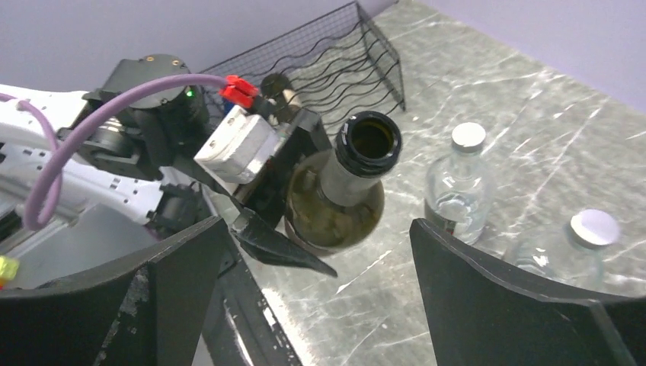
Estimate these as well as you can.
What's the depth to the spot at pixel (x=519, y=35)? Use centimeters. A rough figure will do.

around 68 cm

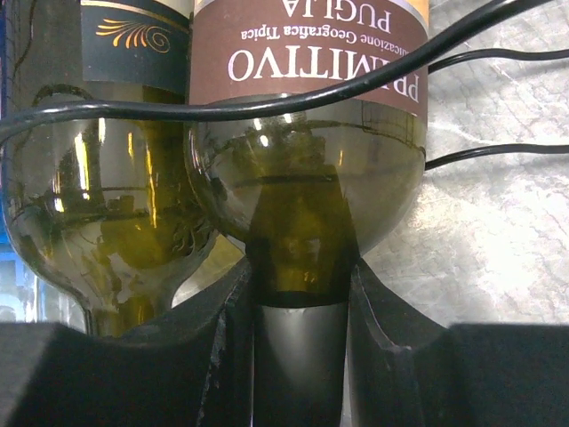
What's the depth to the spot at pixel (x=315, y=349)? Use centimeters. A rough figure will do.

around 11 cm

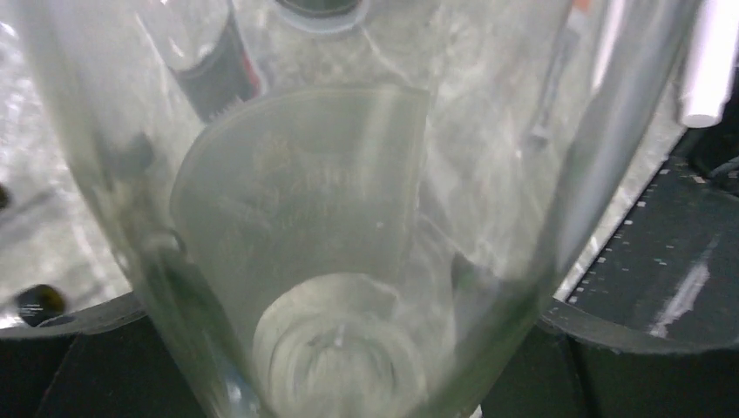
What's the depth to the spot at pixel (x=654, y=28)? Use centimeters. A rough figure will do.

around 35 cm

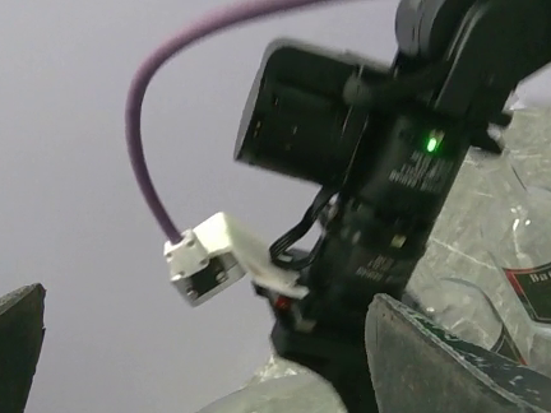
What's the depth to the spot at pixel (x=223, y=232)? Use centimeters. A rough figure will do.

around 31 cm

